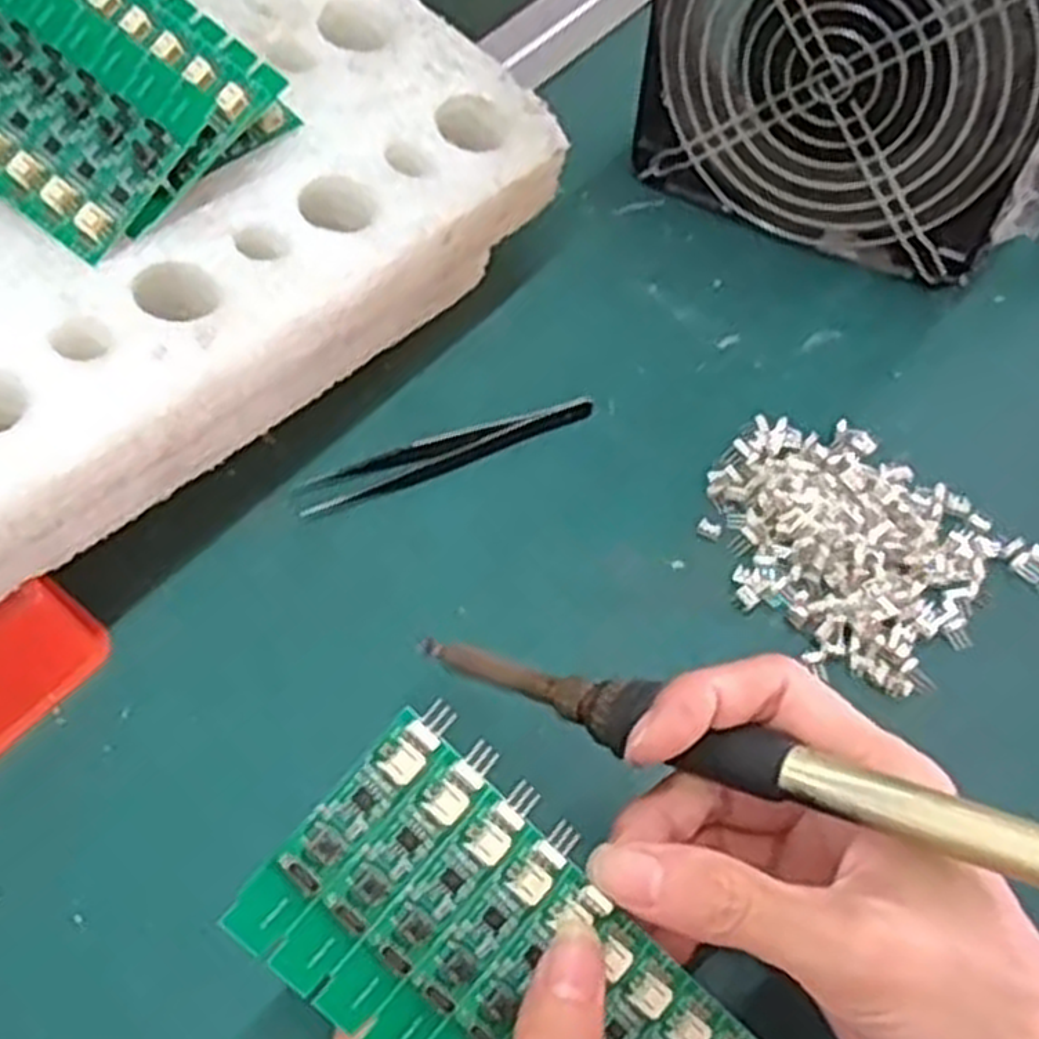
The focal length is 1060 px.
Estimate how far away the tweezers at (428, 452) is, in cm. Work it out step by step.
Opposite edges: (310, 500), (594, 405)
Actual size parallel to the image plane ≈ 11.3 cm
Size in pixels = √((594 - 310)² + (500 - 405)²) = 299 px
Distance = focal length · actual size / size in pixels = 1060 · 11.3 / 299 = 40.1 cm
